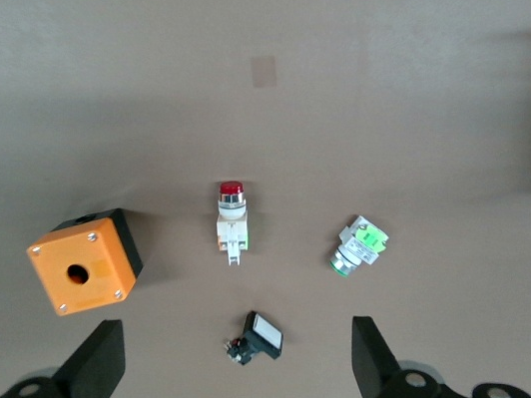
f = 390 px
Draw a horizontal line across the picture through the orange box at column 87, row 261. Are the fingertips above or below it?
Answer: The fingertips appear below the orange box at column 87, row 261 in the picture.
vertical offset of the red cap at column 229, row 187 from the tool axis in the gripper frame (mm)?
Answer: The up/down move of the end effector in its own frame that lines it up with the red cap at column 229, row 187 is 36 mm up.
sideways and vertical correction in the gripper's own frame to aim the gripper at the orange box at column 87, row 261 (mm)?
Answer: Aligning the claw with the orange box at column 87, row 261 in the gripper frame takes 158 mm left and 32 mm down.
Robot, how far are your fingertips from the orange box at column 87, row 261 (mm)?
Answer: The fingertips are 255 mm from the orange box at column 87, row 261.
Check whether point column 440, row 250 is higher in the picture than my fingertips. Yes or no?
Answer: Yes.
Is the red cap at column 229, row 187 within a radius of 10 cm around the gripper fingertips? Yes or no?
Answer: no
